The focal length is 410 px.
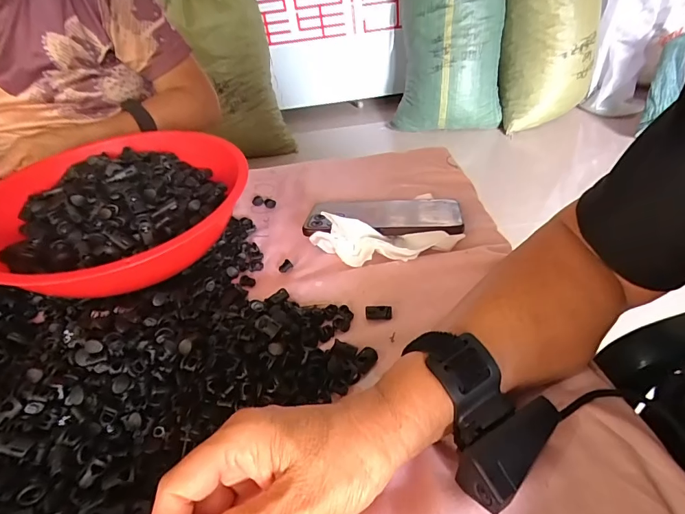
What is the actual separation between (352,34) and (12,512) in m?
1.886

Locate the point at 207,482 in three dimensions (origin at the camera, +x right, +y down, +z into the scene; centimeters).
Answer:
(-6.5, 10.9, 20.1)

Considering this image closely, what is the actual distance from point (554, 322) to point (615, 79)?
5.706ft

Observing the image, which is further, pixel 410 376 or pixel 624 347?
pixel 624 347

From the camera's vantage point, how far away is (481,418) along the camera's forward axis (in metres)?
0.238

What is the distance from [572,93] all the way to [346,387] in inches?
66.97

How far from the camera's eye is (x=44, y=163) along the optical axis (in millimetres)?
449

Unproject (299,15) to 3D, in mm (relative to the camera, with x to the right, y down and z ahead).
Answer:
(-171, -972, 1655)

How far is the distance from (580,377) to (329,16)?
70.31 inches

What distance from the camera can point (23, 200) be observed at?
1.406ft

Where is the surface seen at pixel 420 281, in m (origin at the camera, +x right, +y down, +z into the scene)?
(0.071, 0.022, 0.367)

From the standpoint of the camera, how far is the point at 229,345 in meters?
0.311

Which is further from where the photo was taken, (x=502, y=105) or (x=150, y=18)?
(x=502, y=105)

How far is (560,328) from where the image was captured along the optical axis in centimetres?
27.1

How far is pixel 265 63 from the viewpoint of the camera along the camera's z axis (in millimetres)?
1501

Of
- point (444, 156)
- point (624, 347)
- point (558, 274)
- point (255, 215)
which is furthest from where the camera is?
point (444, 156)

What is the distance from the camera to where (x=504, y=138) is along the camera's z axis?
159.8cm

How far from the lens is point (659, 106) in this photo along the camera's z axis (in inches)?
53.79

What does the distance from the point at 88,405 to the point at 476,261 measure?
12.61 inches

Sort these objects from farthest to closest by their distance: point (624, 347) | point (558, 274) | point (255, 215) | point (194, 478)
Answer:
point (255, 215)
point (624, 347)
point (558, 274)
point (194, 478)

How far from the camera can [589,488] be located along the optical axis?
9.31 inches

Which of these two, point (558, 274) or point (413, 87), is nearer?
point (558, 274)

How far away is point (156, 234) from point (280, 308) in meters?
0.128
